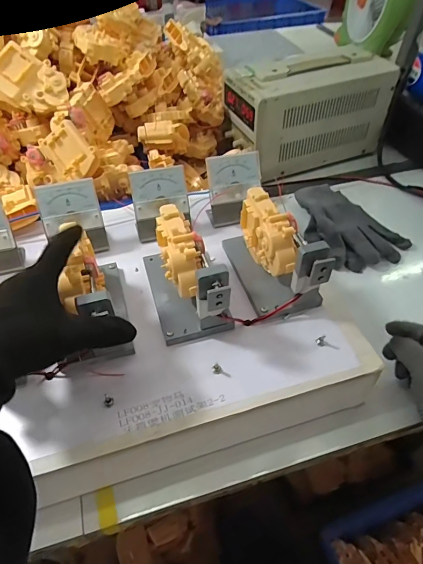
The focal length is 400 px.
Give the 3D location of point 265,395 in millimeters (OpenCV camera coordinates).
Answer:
(48, 100, 348)

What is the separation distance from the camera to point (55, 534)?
0.337 meters

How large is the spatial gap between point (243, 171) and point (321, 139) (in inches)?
11.10

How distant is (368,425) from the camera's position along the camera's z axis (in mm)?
406

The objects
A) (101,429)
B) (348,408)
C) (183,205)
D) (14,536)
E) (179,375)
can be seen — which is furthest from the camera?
(183,205)

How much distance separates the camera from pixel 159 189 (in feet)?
1.515

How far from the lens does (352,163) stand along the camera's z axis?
0.745m

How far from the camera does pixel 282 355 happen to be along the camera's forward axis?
1.212 feet

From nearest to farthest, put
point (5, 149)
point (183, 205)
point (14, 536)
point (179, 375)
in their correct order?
point (14, 536) → point (179, 375) → point (183, 205) → point (5, 149)

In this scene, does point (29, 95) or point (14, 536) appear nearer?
point (14, 536)

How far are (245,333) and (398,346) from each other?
0.154 meters

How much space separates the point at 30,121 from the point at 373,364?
546 mm

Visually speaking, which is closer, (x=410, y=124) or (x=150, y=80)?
(x=150, y=80)

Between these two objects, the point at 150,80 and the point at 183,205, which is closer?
the point at 183,205

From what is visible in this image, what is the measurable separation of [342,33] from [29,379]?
1204mm

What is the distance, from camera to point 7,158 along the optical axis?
53.8 cm

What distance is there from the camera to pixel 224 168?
18.67 inches

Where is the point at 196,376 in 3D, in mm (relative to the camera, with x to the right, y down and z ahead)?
(-13, 85, 356)

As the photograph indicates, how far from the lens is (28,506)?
231 mm

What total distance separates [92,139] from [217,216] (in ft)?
0.739

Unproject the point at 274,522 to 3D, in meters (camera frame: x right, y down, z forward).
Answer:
(0.110, 0.419, 0.689)

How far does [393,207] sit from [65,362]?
2.020ft

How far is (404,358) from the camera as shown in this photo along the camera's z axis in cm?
38.5
